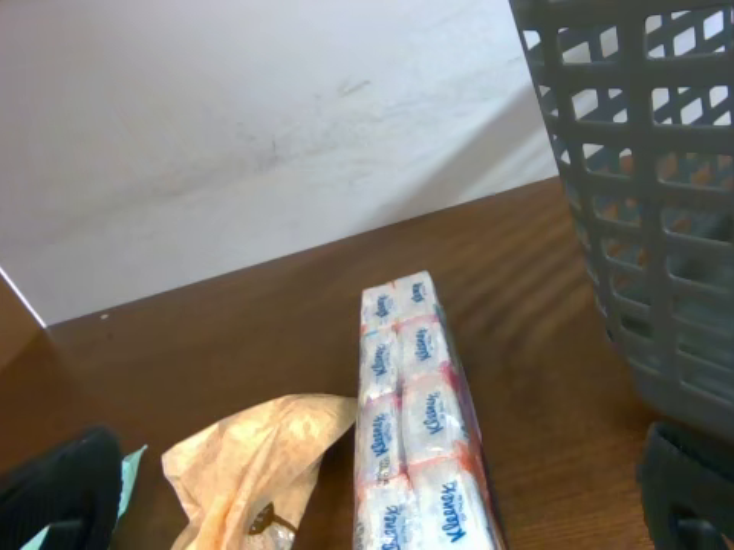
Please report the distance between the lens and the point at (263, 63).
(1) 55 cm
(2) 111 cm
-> 1
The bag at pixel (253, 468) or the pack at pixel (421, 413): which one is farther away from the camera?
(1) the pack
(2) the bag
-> 2
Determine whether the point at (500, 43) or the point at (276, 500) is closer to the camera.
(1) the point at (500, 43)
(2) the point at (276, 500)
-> 2
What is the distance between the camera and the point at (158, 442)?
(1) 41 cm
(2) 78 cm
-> 1
